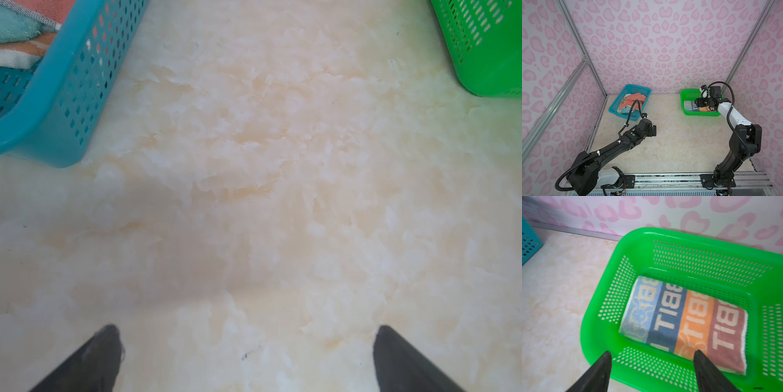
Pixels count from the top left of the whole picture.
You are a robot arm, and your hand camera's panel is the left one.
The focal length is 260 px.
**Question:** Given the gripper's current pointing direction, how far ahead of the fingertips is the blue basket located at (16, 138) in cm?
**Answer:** approx. 5.2 centimetres

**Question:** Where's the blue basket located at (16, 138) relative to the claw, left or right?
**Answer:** left

